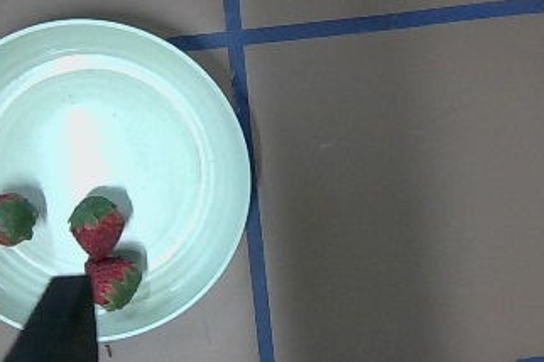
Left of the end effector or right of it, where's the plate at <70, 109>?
The answer is left.

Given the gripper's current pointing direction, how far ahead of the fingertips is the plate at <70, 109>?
Around 12.7in to go.

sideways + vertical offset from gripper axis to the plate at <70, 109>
Shift 5.7in left and 1.2in down.

